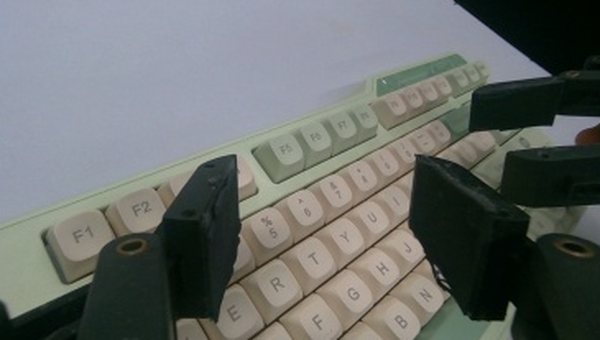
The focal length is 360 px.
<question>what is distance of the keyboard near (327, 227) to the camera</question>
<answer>About 5.9 inches</answer>
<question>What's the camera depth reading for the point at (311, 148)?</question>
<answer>About 6.5 inches</answer>
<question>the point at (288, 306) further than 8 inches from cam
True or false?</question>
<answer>False</answer>
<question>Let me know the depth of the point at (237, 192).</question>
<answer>About 4.0 inches</answer>
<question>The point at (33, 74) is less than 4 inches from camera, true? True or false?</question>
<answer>False</answer>
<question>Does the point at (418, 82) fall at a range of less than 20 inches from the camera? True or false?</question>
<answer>True</answer>
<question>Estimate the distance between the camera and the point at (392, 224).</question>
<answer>About 6.6 inches</answer>
